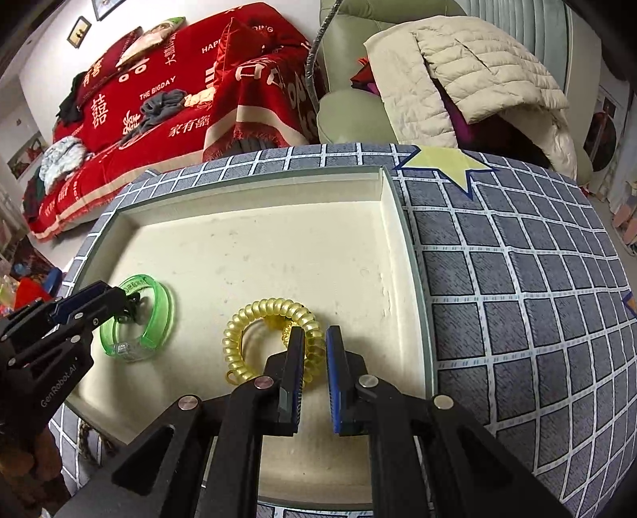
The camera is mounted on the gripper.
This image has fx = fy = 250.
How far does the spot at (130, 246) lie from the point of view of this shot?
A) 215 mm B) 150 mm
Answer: A
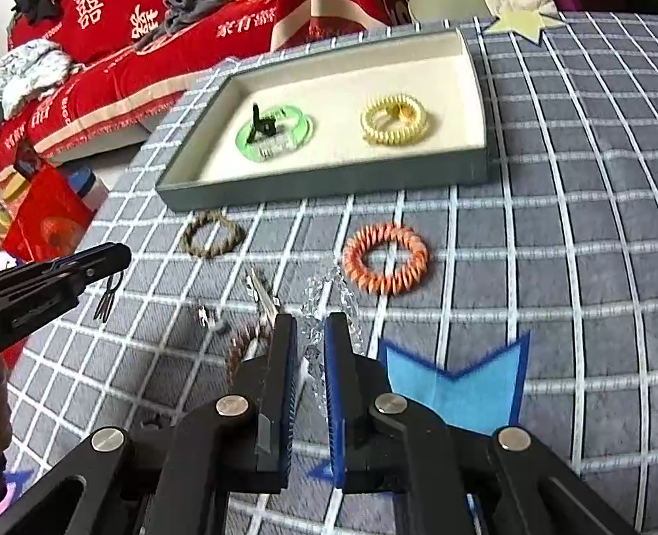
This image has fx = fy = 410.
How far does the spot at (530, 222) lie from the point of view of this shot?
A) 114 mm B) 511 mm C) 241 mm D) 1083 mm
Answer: C
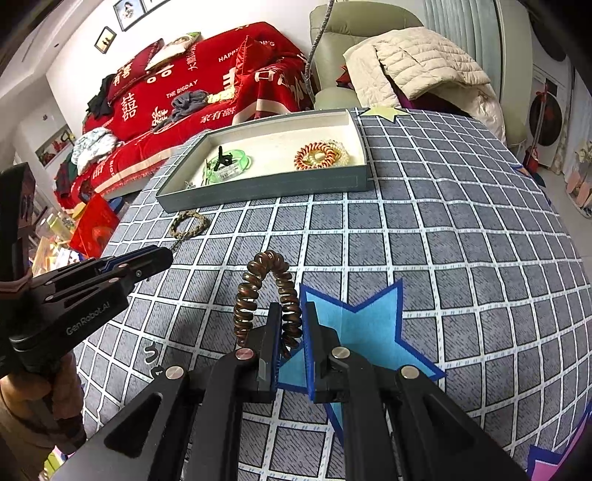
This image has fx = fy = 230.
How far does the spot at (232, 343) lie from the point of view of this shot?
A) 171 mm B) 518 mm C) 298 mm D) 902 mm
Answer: A
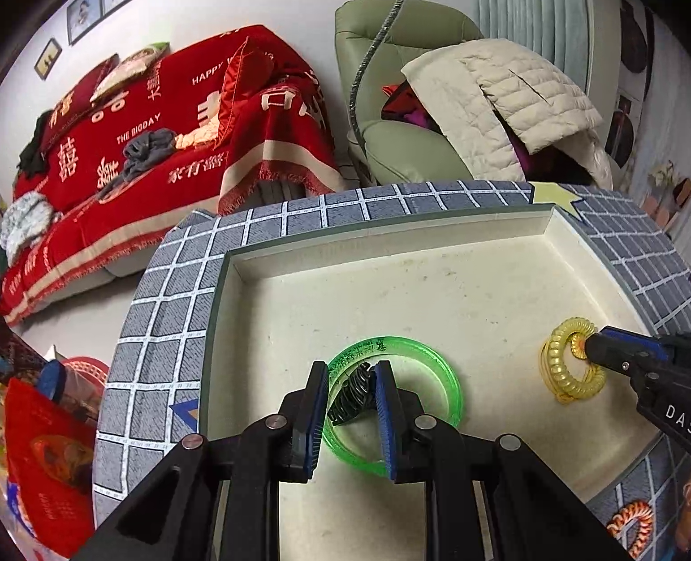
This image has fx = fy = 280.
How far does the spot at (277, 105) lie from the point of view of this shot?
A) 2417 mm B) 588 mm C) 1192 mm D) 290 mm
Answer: B
